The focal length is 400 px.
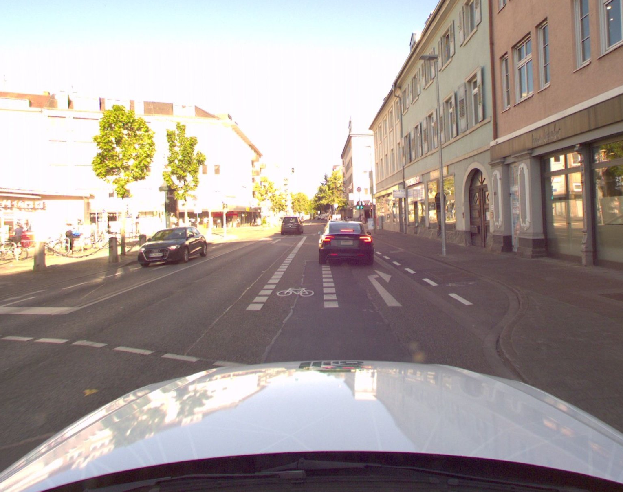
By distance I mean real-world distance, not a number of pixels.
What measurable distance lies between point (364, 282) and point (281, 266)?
4113 millimetres

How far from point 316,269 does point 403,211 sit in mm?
19038

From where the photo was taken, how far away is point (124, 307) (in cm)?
760

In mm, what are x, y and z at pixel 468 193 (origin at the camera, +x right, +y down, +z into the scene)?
(7063, -2334, 17268)

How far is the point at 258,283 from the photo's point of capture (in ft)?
32.2

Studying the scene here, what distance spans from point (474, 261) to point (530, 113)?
4697 millimetres

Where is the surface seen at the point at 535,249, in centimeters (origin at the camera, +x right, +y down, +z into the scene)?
(671, 7, 1163)

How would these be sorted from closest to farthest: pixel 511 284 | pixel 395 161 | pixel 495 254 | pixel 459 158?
pixel 511 284 < pixel 495 254 < pixel 459 158 < pixel 395 161

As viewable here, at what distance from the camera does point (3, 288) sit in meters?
11.8

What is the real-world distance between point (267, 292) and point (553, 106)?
353 inches

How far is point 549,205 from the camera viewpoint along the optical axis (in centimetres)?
1157

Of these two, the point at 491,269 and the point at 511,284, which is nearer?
the point at 511,284

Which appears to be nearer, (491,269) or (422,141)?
(491,269)

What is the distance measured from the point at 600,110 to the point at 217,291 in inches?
368

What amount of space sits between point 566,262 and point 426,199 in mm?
13737

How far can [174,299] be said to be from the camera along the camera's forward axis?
320 inches

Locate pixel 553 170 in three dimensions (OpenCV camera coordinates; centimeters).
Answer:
(689, -211, 1080)

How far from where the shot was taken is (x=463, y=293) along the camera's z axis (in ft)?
25.6

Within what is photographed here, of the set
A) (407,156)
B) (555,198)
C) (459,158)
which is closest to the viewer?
(555,198)

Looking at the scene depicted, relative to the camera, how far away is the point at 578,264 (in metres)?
9.62

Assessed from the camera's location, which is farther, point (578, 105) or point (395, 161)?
point (395, 161)

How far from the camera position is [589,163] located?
37.4ft

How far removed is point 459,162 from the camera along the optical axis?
17477 millimetres
